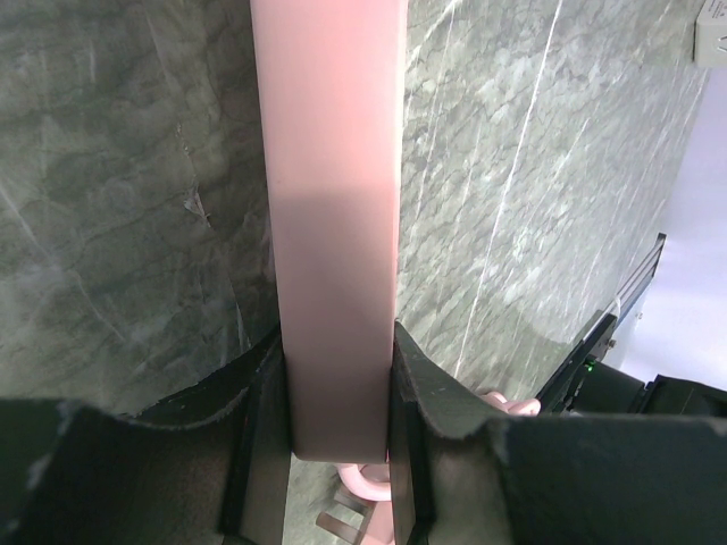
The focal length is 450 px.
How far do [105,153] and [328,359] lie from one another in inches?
2.64

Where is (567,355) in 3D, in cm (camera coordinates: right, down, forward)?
(21.7, 8.5, 46.6)

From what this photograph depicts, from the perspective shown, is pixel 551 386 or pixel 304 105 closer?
pixel 304 105

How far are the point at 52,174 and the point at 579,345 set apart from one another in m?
0.515

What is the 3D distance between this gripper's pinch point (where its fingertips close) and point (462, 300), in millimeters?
110

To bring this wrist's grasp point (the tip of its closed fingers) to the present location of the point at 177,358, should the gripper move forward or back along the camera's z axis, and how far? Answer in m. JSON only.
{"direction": "back", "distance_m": 0.024}

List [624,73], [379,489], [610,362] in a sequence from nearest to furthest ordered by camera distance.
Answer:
1. [379,489]
2. [624,73]
3. [610,362]

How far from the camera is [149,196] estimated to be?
10.4cm

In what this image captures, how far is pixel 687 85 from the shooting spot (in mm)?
432

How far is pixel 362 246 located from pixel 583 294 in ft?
1.280

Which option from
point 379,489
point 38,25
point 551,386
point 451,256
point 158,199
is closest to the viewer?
point 38,25

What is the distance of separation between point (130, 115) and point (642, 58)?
34.9 cm

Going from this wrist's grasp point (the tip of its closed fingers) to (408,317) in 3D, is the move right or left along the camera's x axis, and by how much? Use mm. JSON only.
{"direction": "right", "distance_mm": 27}

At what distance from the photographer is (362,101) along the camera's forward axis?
8.0 centimetres

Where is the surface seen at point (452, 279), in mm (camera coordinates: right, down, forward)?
(46, 2, 224)

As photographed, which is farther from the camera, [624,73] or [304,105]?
[624,73]

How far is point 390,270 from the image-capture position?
0.096 metres

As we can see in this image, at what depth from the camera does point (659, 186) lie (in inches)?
19.83

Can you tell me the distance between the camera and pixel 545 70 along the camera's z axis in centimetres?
21.7

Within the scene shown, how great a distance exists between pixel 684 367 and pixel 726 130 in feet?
1.234

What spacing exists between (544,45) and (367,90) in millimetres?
173

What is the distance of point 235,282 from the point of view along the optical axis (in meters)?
0.130

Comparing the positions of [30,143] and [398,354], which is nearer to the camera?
[30,143]

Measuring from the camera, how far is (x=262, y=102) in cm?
8.1

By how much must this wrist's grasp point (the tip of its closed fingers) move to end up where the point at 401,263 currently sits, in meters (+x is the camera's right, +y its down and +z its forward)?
(0.023, -0.022, 0.038)

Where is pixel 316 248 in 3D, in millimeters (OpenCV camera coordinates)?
(-10, -6, 93)

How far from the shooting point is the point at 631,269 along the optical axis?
1.814ft
